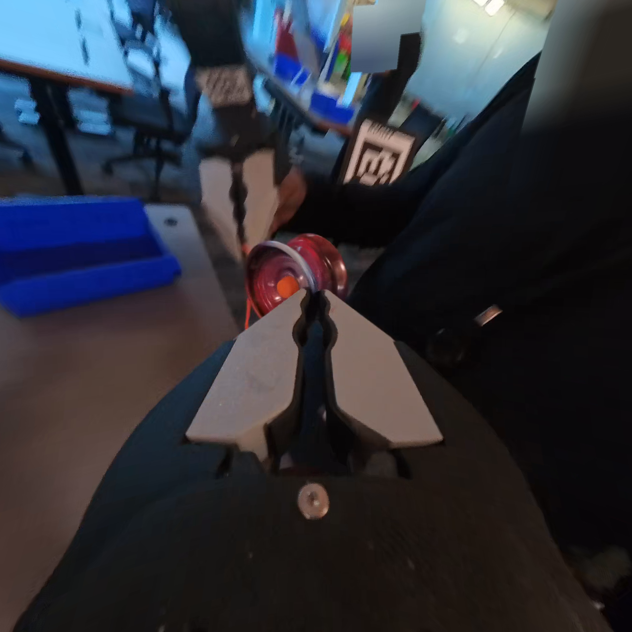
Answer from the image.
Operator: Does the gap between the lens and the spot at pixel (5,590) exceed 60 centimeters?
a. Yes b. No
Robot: b. No
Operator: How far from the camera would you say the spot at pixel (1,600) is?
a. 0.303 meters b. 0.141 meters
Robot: a. 0.303 meters
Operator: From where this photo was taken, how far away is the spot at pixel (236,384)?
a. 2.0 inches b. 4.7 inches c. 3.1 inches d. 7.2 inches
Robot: c. 3.1 inches
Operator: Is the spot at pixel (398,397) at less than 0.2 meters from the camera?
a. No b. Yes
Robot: b. Yes
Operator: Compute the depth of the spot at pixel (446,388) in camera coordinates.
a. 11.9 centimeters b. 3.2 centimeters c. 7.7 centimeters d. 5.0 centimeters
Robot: c. 7.7 centimeters
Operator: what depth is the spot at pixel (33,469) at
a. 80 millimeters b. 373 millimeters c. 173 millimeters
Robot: b. 373 millimeters
